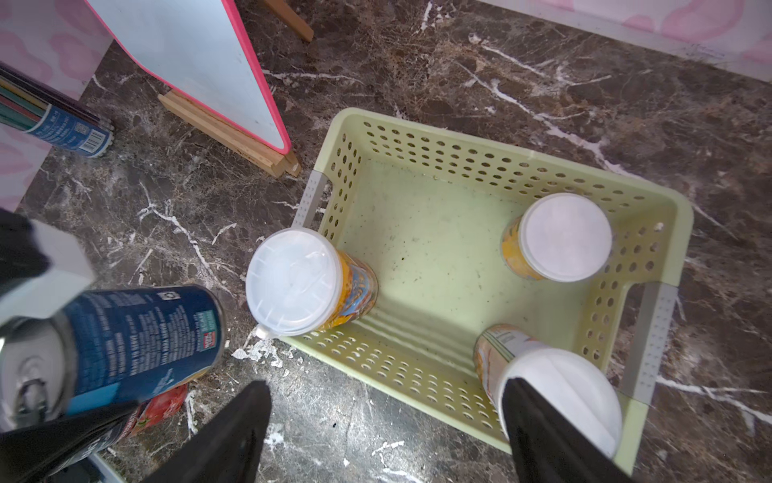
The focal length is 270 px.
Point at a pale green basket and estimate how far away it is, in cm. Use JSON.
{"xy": [430, 188], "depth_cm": 31.5}
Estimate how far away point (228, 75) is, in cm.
23.6
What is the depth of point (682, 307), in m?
0.258
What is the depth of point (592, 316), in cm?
25.2
